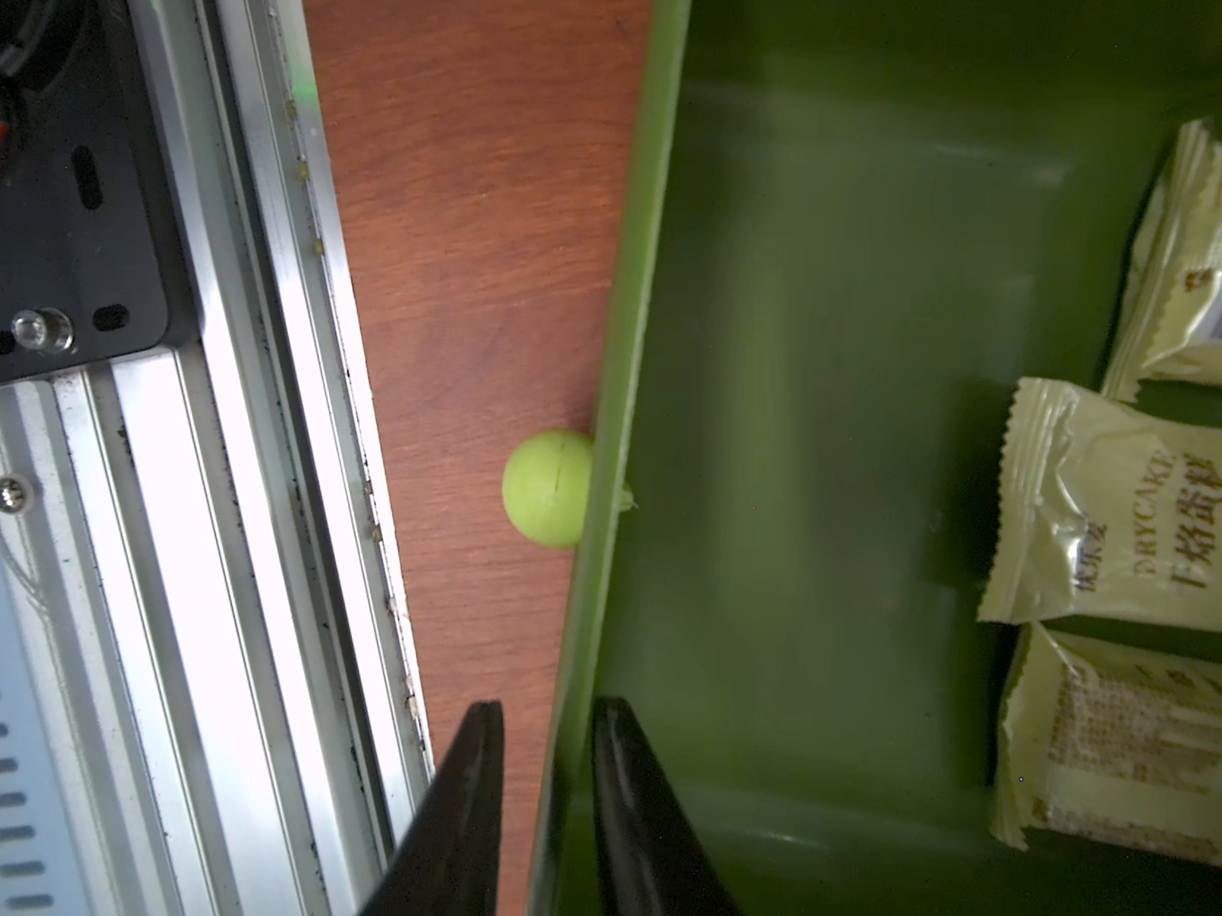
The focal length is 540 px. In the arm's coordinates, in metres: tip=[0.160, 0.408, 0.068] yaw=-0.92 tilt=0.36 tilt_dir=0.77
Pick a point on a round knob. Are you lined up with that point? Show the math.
Round knob: pixel (550, 491)
Where the gripper would land: (559, 737)
Offset right in the picture ≈ -0.004 m
Offset up in the picture ≈ 0.037 m
Picture right, in the arm's axes = (cos(yaw), sin(yaw)) = (cos(-0.92), sin(-0.92)) = (0.606, -0.796)
Picture up, in the arm's axes = (-sin(yaw), cos(yaw)) = (0.796, 0.606)
Move = offset right * picture right + offset up * picture up = -0.004 * (0.606, -0.796) + 0.037 * (0.796, 0.606) = (0.027, 0.026) m
New position = tip + move = (0.160, 0.408) + (0.027, 0.026) = (0.187, 0.434) m
Distance to move = sqrt(0.027^2 + 0.026^2) = 0.037 m
Lined up (within 0.02 m)? 0.037 >= 0.02, so no
